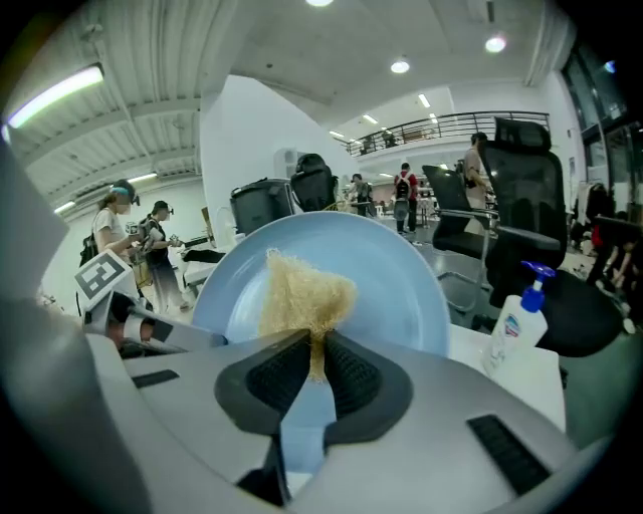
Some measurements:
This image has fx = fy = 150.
Depth reading at the surface at (202, 293) in inches? Roughly is fine.
That's 6 in.

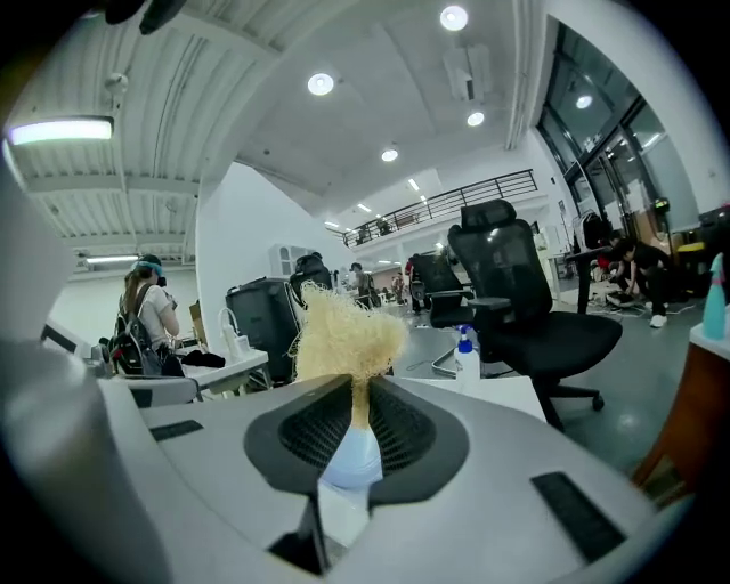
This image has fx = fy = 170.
Depth reading at the surface at (438, 225) in inches? Roughly is fine.
That's 185 in.

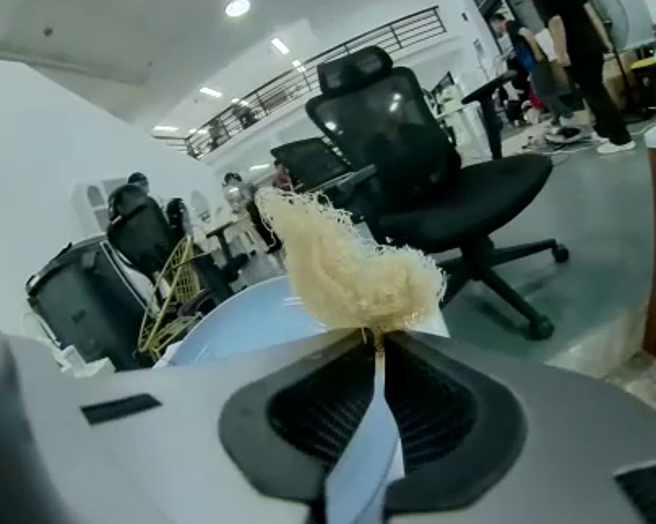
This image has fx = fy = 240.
Depth reading at the surface at (255, 176) in inches? Roughly is fine.
That's 223 in.

